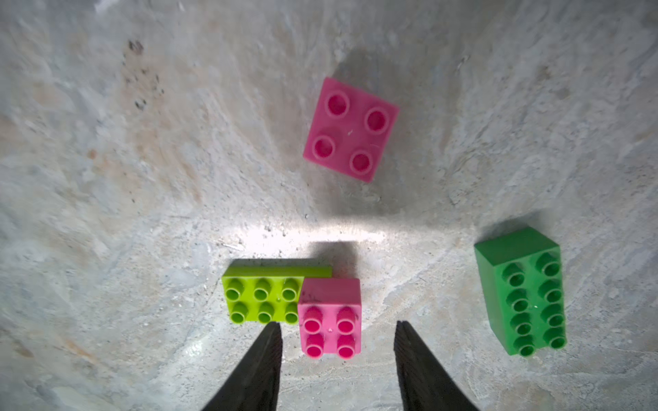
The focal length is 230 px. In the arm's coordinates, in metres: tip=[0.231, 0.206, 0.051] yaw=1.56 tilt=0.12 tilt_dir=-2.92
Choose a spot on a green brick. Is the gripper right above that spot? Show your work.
Green brick: pixel (519, 261)
Going straight down, the gripper lands at: (337, 293)
Gap right in the picture ≈ 0.091 m
Gap up in the picture ≈ 0.015 m
Picture right, in the arm's axes = (cos(yaw), sin(yaw)) = (cos(1.56), sin(1.56)) = (0.011, 1.000)
Picture up, in the arm's axes = (-sin(yaw), cos(yaw)) = (-1.000, 0.011)
Move = gap right × picture right + gap up × picture up = 0.091 × (0.011, 1.000) + 0.015 × (-1.000, 0.011) = (-0.014, 0.091) m
Target = tip + move = (0.231, 0.206) + (-0.014, 0.091) = (0.217, 0.297) m
Length of the move = √((-0.014)² + 0.091²) = 0.092 m
Lined up (within 0.02 m)? 0.092 ≥ 0.02, so no
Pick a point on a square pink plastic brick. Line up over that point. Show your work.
Square pink plastic brick: pixel (355, 119)
Going straight down, the gripper lands at: (337, 293)
Gap right in the picture ≈ 0.006 m
Gap up in the picture ≈ 0.077 m
Picture right, in the arm's axes = (cos(yaw), sin(yaw)) = (cos(1.56), sin(1.56)) = (0.011, 1.000)
Picture up, in the arm's axes = (-sin(yaw), cos(yaw)) = (-1.000, 0.011)
Move = gap right × picture right + gap up × picture up = 0.006 × (0.011, 1.000) + 0.077 × (-1.000, 0.011) = (-0.077, 0.007) m
Target = tip + move = (0.231, 0.206) + (-0.077, 0.007) = (0.154, 0.213) m
Length of the move = √((-0.077)² + 0.007²) = 0.077 m
Lined up to begin with (within 0.02 m)? 0.077 ≥ 0.02, so no
